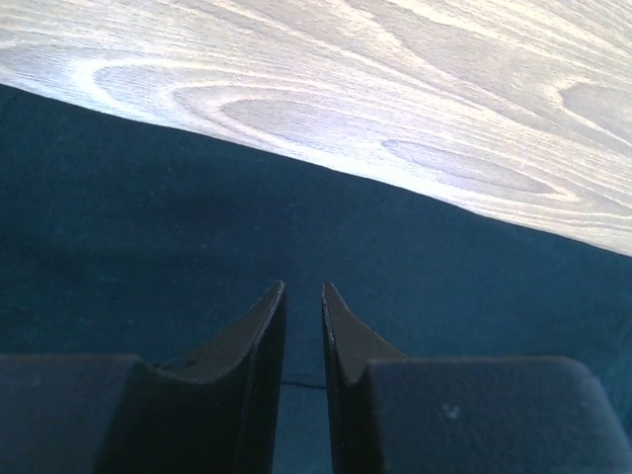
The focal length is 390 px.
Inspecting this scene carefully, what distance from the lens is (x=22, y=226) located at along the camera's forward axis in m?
0.169

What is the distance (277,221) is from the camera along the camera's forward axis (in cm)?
21.2

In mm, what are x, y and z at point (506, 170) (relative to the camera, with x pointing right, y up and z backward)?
(133, 51, -272)

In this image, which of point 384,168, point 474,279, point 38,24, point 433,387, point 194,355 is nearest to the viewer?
point 433,387

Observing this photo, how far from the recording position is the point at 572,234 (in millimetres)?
307

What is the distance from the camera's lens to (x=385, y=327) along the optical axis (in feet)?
0.807

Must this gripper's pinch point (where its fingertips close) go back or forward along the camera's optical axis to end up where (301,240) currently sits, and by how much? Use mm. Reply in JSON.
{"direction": "forward", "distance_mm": 69}

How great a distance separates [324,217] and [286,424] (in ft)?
0.403

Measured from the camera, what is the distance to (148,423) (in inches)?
1.52

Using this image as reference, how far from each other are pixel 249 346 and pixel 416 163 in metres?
0.189

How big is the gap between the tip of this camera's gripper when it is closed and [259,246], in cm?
6.7

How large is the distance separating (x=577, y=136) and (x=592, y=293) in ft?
0.425

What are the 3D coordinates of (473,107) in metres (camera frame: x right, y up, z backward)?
(0.102, 0.089, -0.254)

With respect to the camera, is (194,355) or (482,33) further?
(482,33)

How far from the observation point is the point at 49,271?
6.88 inches

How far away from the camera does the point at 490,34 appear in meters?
0.252

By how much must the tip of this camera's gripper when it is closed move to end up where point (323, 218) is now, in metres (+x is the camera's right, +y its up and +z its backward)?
(0.009, 0.032, -0.072)

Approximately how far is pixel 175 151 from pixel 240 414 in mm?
155

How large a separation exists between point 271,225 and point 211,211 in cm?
3.2

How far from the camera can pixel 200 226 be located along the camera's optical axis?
0.645ft

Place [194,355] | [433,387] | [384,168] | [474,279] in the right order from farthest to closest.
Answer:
[474,279] > [384,168] > [194,355] > [433,387]

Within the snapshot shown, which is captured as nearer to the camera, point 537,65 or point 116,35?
point 116,35

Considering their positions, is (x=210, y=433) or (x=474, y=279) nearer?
(x=210, y=433)

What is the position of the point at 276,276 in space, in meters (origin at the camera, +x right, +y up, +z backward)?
(-0.024, -0.020, -0.215)

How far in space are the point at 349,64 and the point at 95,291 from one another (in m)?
0.178

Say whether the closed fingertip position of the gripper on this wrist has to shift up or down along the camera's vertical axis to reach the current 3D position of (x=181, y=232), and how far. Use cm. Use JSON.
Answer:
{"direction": "up", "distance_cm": 2.3}

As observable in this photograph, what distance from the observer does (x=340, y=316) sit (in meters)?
0.106
